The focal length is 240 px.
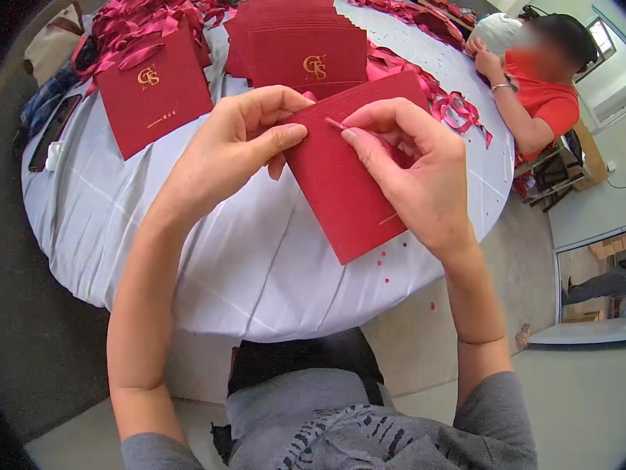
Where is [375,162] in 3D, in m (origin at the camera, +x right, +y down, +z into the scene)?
(0.040, -0.047, 0.148)

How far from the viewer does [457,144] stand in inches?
4.54

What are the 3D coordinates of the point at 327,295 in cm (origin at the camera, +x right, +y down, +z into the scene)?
(1.5, 6.2, 24.0)

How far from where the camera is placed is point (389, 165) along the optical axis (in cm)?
14.5

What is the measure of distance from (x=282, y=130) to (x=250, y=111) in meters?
0.028

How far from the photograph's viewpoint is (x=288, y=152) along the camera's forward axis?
185 millimetres

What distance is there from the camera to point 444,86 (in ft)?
1.356

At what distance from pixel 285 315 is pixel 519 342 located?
200.5 cm

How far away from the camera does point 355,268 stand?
0.833 feet

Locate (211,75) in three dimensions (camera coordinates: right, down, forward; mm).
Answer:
(-160, -243, 288)

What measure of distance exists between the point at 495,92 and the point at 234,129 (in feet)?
2.262

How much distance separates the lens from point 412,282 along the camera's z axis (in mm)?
264

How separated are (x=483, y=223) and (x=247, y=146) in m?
0.361

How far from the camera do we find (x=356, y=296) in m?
0.247

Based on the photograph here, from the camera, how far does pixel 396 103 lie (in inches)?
5.05

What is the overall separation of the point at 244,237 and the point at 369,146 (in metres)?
0.152

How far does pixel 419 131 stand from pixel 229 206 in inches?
7.74

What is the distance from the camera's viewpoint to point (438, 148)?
120 mm
